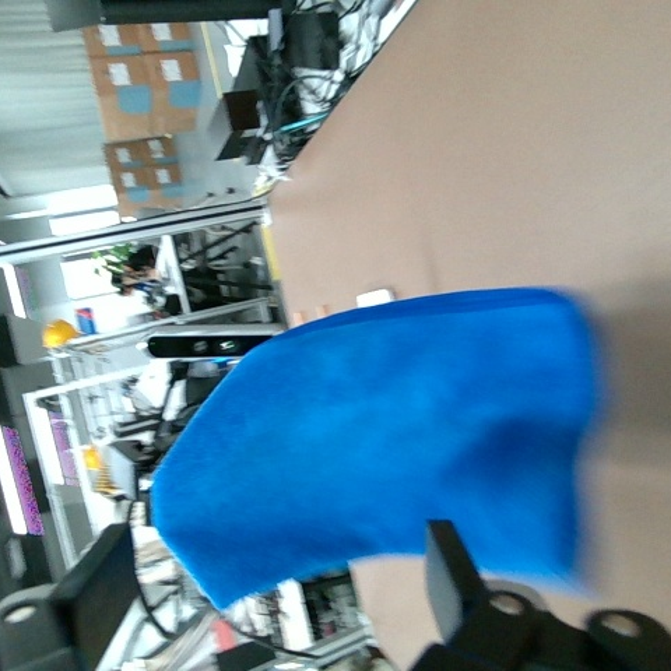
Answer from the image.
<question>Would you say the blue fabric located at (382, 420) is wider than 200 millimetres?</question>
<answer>no</answer>
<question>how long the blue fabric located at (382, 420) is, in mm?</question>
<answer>178 millimetres</answer>
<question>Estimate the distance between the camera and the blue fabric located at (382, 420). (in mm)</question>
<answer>232 millimetres</answer>
